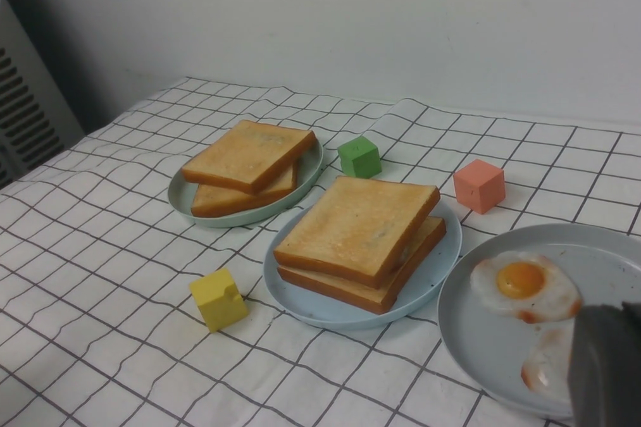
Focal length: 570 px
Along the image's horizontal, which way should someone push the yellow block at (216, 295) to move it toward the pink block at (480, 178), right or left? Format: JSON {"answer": "right"}
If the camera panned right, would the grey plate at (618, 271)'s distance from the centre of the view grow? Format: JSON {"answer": "no"}
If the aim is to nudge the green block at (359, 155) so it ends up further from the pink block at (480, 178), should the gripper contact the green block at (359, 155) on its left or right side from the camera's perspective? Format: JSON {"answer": "right"}
